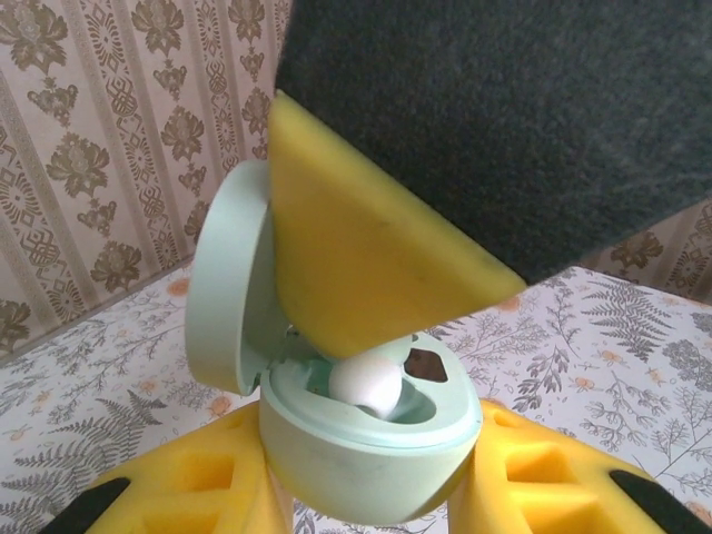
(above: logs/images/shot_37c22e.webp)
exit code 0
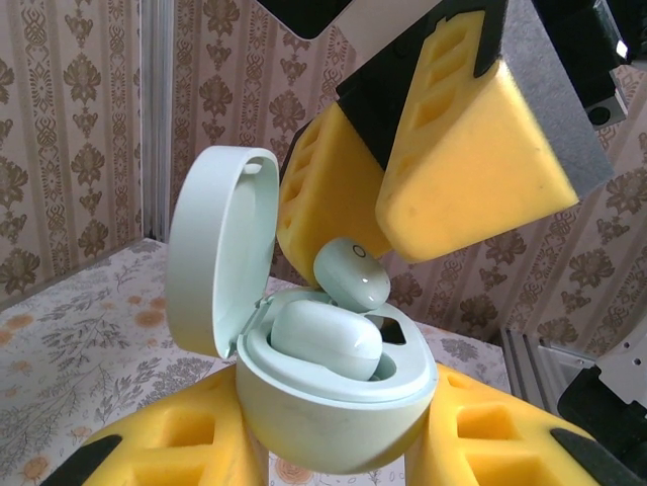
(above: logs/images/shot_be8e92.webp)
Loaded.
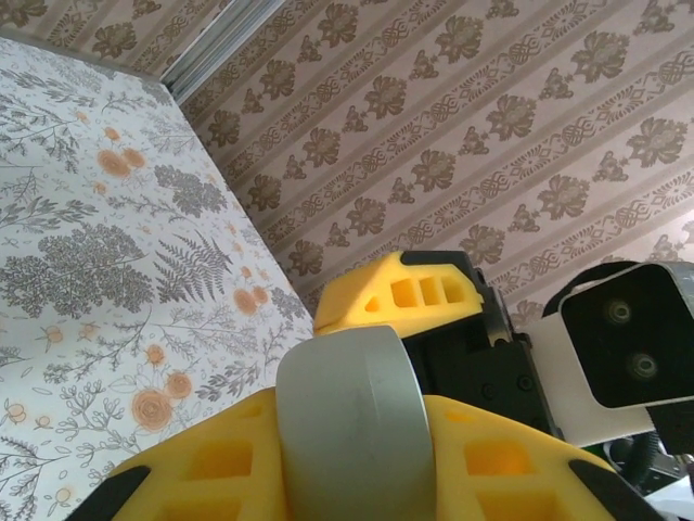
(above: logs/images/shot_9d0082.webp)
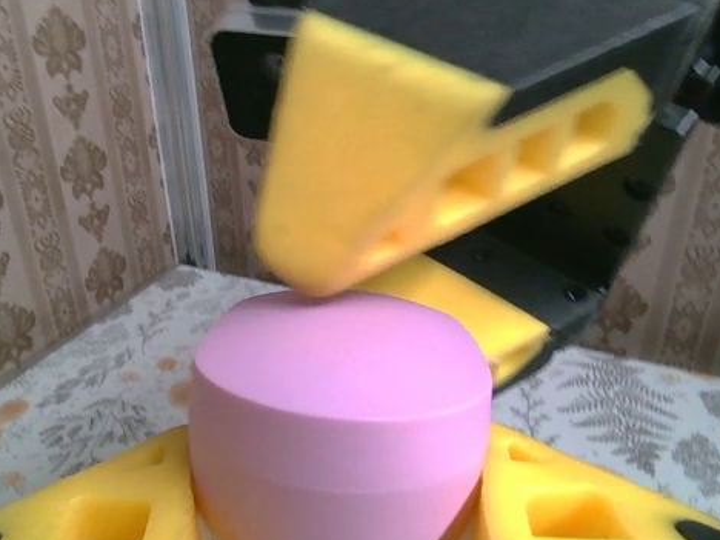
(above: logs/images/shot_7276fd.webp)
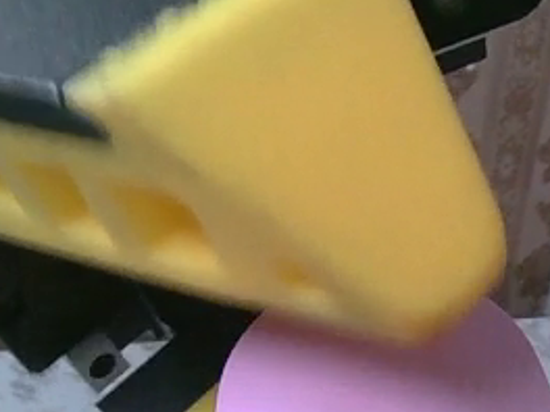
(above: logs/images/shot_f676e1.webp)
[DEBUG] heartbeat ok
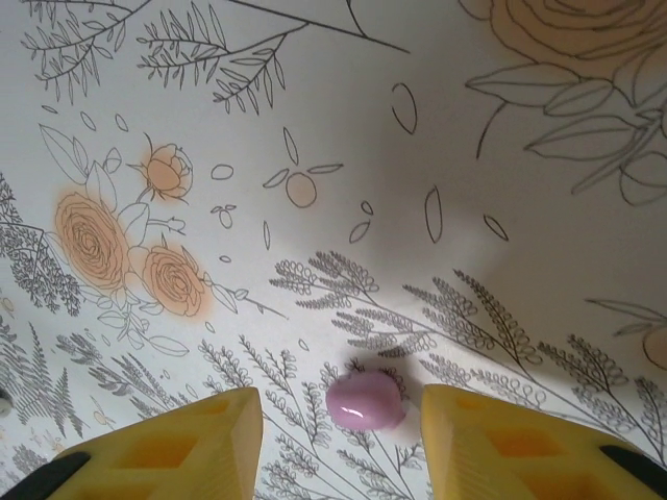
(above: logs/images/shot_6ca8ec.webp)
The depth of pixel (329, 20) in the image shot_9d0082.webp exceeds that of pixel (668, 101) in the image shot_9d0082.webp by 12 cm.
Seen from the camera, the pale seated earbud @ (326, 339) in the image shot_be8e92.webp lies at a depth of 7 cm.
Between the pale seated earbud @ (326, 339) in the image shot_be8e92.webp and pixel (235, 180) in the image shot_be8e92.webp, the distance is 3 cm.
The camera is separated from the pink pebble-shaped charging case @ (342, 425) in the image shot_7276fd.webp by 6 cm.
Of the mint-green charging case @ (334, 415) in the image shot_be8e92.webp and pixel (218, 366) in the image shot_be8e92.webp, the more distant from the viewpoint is pixel (218, 366) in the image shot_be8e92.webp.
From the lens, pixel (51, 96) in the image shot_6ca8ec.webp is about 14 cm away.
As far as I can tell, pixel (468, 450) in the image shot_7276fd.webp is 7 cm from the camera.
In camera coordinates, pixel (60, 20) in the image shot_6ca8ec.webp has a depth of 12 cm.
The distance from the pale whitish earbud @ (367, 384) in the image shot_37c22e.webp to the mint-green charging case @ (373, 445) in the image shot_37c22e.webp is 1 cm.
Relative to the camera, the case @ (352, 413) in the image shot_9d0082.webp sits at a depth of 7 cm.
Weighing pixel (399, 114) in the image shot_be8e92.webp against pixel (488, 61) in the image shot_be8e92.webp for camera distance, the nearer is pixel (488, 61) in the image shot_be8e92.webp.
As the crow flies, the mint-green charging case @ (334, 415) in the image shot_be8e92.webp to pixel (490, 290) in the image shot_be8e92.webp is 71 cm.
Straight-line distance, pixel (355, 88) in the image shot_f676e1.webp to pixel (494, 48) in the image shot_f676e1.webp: 74 cm.
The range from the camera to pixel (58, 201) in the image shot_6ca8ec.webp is 15 cm.
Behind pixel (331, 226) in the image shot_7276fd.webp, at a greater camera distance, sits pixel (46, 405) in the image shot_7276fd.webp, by 45 cm.
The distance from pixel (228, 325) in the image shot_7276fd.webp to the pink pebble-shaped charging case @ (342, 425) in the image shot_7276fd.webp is 3 cm.
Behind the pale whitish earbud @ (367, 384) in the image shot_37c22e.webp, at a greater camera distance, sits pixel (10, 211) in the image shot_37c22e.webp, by 38 cm.
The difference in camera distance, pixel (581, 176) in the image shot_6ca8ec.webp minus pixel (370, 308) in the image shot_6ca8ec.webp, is -3 cm.
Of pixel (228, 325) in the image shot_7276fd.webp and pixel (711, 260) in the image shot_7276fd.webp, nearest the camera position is pixel (228, 325) in the image shot_7276fd.webp.
